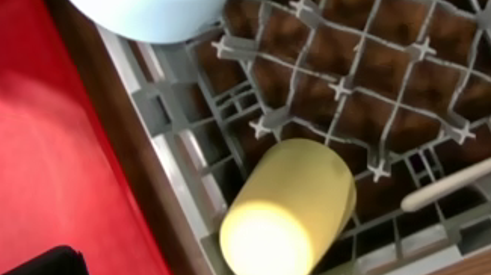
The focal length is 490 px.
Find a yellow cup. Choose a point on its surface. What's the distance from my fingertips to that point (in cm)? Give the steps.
Where the fingertips would meet: at (312, 274), depth ≈ 9.5 cm
Yellow cup: at (290, 210), depth ≈ 27.0 cm
Forward = object depth − fingertip depth = 27.0 − 9.5 = 17.5 cm
Right of the fingertips ≈ -1.2 cm
Down from the fingertips ≈ 2.9 cm
Total distance = √(forward² + right² + down²) = √(17.5² + (-1.2)² + 2.9²) = 17.8 cm
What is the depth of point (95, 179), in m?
0.40
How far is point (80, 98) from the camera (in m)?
0.40
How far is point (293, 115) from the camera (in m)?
0.36
